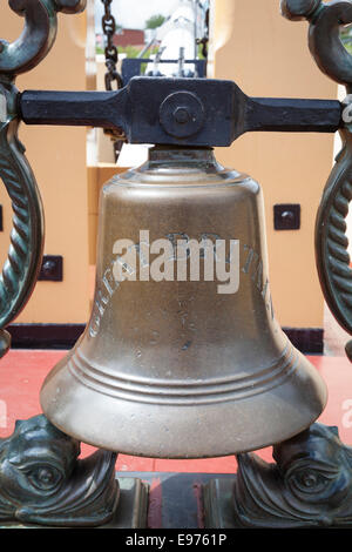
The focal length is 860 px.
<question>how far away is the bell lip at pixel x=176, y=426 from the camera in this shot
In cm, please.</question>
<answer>Approx. 121.6 cm.</answer>
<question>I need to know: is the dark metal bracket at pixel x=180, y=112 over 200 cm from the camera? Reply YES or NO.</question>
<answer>NO.</answer>
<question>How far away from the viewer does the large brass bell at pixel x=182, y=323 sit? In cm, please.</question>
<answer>Approx. 127.8 cm.</answer>
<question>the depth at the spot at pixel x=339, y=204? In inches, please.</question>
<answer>Approx. 51.5 in.</answer>
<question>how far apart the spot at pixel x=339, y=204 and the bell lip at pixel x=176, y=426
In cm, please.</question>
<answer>Approx. 41.7 cm.</answer>
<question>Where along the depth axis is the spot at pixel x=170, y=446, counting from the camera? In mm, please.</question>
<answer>Approx. 1199 mm.</answer>
